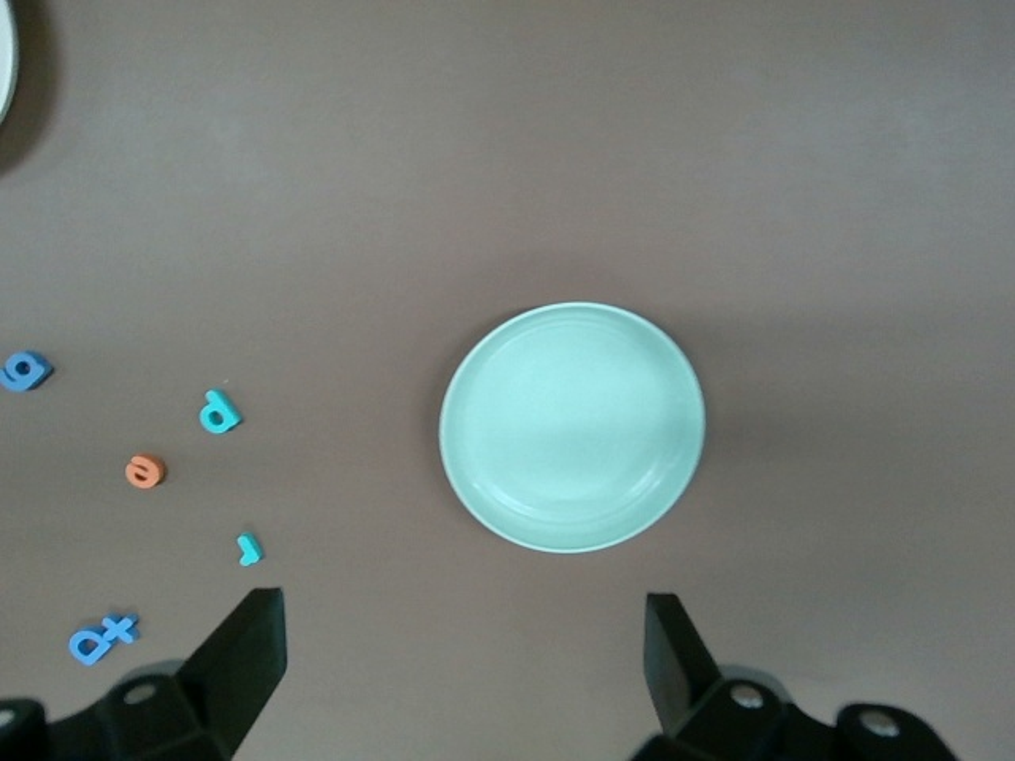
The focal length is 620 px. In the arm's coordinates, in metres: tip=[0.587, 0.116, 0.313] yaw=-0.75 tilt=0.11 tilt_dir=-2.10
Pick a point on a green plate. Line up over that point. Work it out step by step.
Green plate: at (573, 413)
Going straight down, the gripper lands at: (482, 371)
Error right in the picture ≈ 0.069 m
Error up in the picture ≈ -0.036 m
Picture right, in the arm's axes = (cos(yaw), sin(yaw)) = (cos(-0.75), sin(-0.75)) = (0.732, -0.682)
Picture up, in the arm's axes = (-sin(yaw), cos(yaw)) = (0.682, 0.732)
Move = error right · picture right + error up · picture up = 0.069 · (0.732, -0.682) + (-0.036) · (0.682, 0.732) = (0.026, -0.073) m
New position = tip + move = (0.587, 0.116) + (0.026, -0.073) = (0.613, 0.043) m
Distance to move = √(0.026² + (-0.073)²) = 0.077 m
Lined up to begin with (within 0.02 m)? 0.077 ≥ 0.02, so no
